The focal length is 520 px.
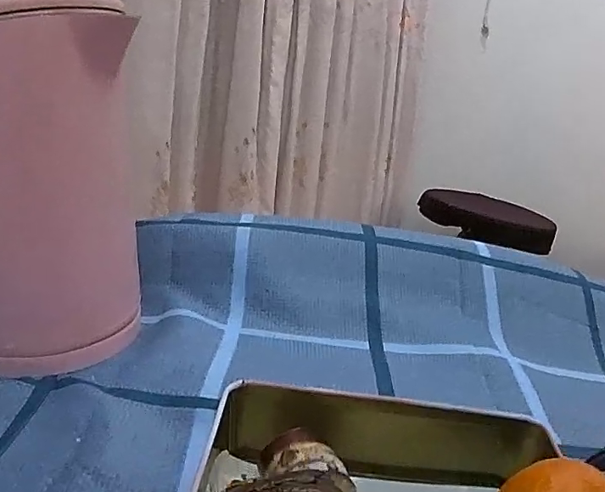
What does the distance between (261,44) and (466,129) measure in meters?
1.524

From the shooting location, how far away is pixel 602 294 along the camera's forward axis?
43.7 cm

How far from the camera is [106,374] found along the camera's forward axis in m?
0.292

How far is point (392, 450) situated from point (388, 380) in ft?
0.336

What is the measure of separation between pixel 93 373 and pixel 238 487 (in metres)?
0.216

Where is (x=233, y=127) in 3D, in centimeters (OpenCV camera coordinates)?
(-18.2, -33.2, 141.8)

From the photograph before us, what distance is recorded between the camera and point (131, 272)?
1.125 feet

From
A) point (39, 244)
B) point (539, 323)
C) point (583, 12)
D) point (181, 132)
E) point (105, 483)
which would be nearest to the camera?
point (105, 483)

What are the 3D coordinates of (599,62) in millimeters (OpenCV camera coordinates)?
(1434, -1002, 2183)

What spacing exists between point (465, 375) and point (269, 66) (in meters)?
1.327

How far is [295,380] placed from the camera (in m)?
0.316

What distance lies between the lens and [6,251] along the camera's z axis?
267mm

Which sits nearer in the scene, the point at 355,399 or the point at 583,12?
the point at 355,399

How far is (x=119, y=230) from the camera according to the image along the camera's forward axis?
322mm

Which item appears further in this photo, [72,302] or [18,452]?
[72,302]

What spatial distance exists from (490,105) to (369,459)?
2591 mm

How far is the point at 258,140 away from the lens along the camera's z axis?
60.37 inches

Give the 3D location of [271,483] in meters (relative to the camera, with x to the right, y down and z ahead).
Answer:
(-0.007, 0.054, 0.109)

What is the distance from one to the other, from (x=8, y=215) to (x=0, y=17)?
114mm

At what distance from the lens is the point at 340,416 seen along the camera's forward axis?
22.5 centimetres

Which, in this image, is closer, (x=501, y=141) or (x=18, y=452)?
(x=18, y=452)

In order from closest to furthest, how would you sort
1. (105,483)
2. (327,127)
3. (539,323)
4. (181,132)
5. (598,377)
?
(105,483) < (598,377) < (539,323) < (181,132) < (327,127)

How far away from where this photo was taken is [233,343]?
350 mm
